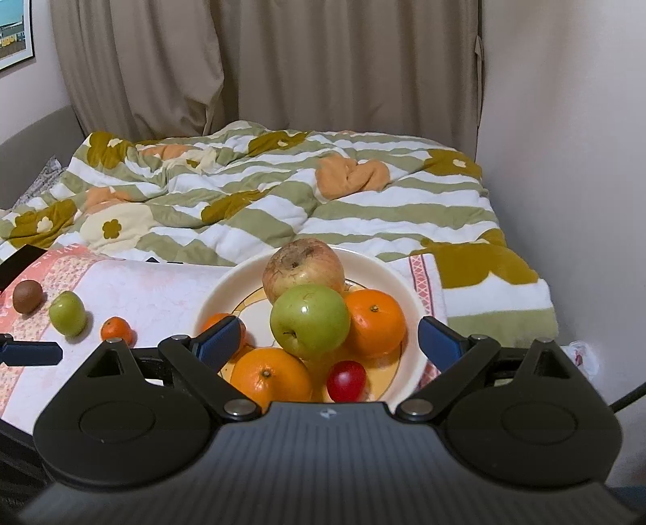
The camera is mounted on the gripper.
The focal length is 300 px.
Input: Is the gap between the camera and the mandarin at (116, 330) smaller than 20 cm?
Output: No
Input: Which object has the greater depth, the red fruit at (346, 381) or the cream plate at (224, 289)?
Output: The cream plate
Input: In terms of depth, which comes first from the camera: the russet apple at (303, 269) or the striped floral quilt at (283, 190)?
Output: The russet apple
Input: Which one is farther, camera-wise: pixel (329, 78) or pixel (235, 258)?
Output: Pixel (329, 78)
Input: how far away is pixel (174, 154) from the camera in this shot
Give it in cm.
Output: 101.6 cm
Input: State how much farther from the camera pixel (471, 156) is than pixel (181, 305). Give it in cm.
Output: 85.5 cm
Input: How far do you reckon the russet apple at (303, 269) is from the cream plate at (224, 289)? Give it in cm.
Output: 9.0 cm
